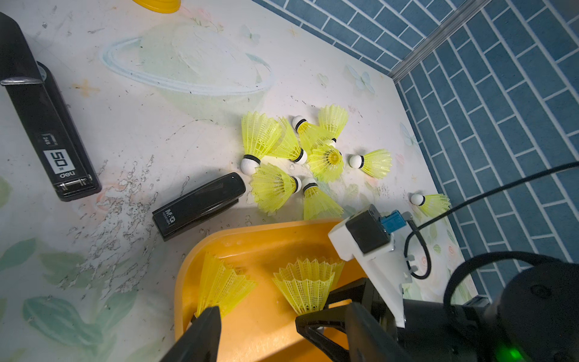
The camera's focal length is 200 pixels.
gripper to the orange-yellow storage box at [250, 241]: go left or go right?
Left, as far as I can tell.
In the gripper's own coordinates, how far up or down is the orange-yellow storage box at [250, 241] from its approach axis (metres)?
It's 0.066m down in the gripper's frame.
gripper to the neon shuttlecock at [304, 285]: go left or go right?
Right, as far as I can tell.
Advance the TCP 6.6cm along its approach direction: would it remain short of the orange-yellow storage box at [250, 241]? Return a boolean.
True
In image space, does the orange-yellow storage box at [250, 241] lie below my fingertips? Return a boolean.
False.
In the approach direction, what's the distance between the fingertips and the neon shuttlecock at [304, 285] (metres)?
Around 0.104m forward.
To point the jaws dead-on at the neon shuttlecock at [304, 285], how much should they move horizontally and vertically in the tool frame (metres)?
It's 0.025m right and 0.108m down.
